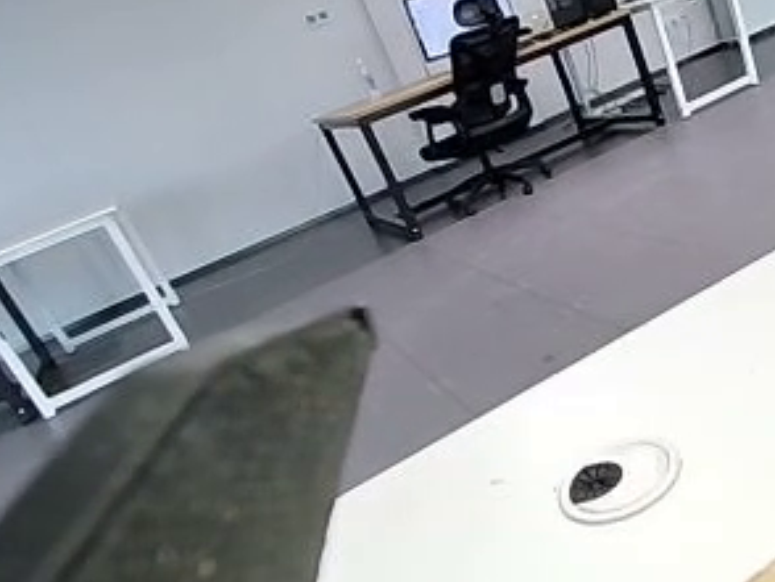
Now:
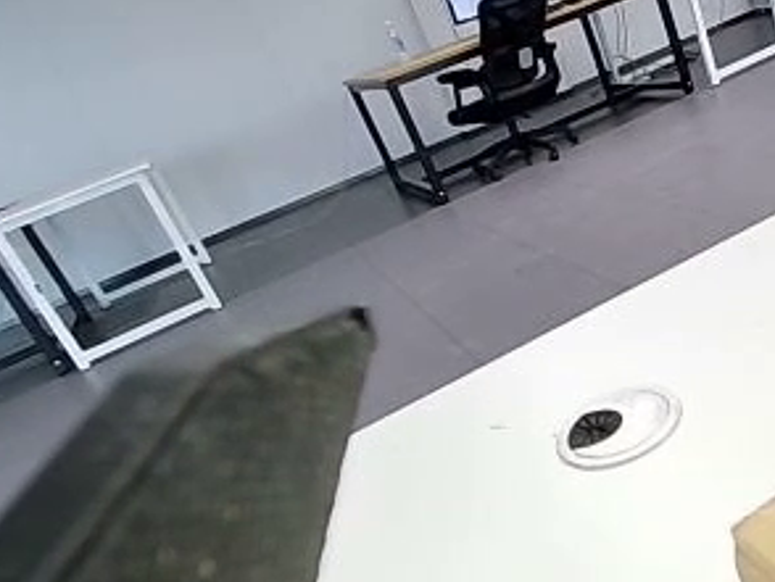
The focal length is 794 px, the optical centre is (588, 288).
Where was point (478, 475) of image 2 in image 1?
[481, 531]
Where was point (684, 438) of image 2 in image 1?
[685, 490]
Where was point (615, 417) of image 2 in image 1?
[615, 470]
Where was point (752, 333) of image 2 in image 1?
[745, 380]
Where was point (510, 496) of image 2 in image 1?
[515, 553]
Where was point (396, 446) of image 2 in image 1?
[393, 502]
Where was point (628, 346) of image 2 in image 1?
[623, 394]
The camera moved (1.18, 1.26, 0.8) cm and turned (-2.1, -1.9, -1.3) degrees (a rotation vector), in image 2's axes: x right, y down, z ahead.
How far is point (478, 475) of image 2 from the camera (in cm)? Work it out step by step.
Same point in image 1: (481, 531)
Lens distortion: small
Corrected for the turn = (481, 531) rotated by (2.1, 1.9, 1.3) degrees = (504, 496)
Parallax in x = 504 - 478 = 26 px
Pixels from centre = 504 - 588 = -84 px
Depth = (focal length * move right - pixels from centre * move ahead) / parallax = (794 * 1.18 - (-84) * 0.8) / 26 = (936.92 - (-67.2)) / 26 = 1004.12 / 26 = 38.6 cm
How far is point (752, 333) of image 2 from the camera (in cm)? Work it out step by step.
Same point in image 1: (745, 380)
Lens distortion: small
Corrected for the turn = (745, 380) rotated by (2.1, 1.9, 1.3) degrees = (770, 355)
Parallax in y = 355 - 333 = 22 px
Pixels from centre = 355 - 288 = 67 px
Depth = (focal length * move down - pixels from centre * move ahead) / parallax = (794 * 1.26 - 67 * 0.8) / 22 = (1000.44 - 53.6) / 22 = 946.84 / 22 = 43.0 cm
